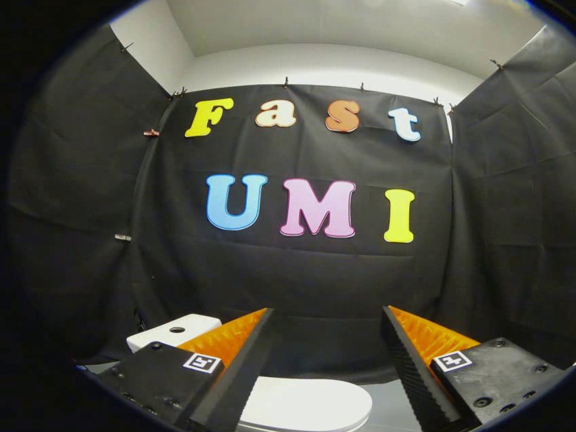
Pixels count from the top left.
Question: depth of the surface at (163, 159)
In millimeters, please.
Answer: 1282

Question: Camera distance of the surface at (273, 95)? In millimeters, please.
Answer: 1374

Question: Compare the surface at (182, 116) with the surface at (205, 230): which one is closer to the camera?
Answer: surface at (205, 230)

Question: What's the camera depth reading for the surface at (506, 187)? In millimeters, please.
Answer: 613

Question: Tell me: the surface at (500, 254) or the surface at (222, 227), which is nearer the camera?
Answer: surface at (500, 254)

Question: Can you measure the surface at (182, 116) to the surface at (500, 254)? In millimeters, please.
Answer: 2159

